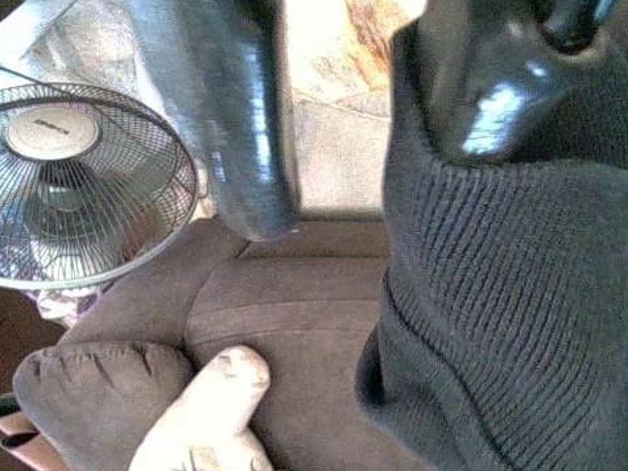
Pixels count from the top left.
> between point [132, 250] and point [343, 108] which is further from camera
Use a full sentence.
Checking point [132, 250] against point [343, 108], the farther from the camera turns out to be point [343, 108].
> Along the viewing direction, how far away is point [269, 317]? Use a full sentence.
From where the picture was taken, point [269, 317] is about 0.702 metres away.
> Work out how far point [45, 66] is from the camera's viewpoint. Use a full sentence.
Seen from the camera, point [45, 66] lies at a depth of 0.998 metres.
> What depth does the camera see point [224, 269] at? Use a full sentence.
The scene depth at point [224, 269] is 0.823 metres.
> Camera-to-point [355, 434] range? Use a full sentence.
The distance from the camera to point [355, 434] is 0.666 metres.
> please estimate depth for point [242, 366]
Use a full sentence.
The distance from the camera to point [242, 366] is 0.669 metres.
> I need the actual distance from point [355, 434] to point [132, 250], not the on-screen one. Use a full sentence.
distance from point [355, 434] to point [132, 250] is roughly 0.367 metres
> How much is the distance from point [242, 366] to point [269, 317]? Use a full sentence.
The segment joining point [242, 366] and point [269, 317] has a length of 0.074 metres.
